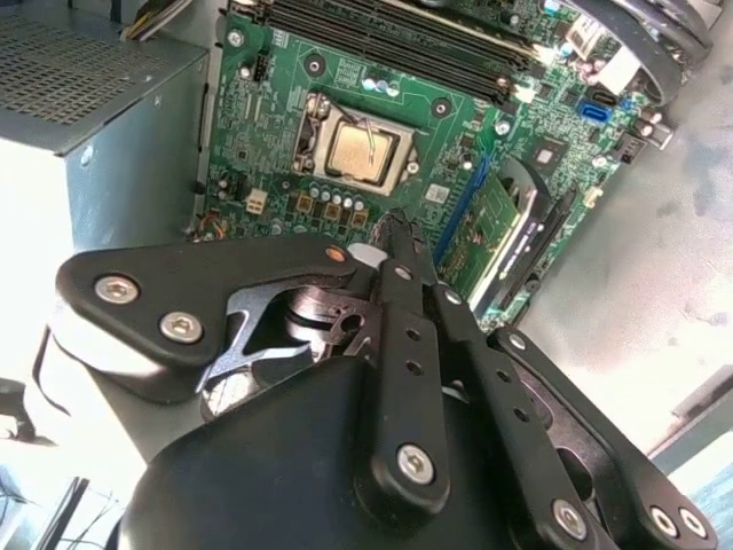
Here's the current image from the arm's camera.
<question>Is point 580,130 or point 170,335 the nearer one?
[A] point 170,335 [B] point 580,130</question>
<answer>[A] point 170,335</answer>
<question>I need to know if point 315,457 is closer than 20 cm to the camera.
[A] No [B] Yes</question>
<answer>[B] Yes</answer>
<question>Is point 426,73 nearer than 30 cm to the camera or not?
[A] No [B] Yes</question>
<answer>[B] Yes</answer>
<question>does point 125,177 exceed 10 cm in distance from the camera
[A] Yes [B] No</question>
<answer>[A] Yes</answer>
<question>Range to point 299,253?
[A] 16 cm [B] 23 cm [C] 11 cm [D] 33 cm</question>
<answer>[C] 11 cm</answer>
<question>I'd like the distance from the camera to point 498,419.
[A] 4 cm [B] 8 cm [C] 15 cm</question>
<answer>[B] 8 cm</answer>
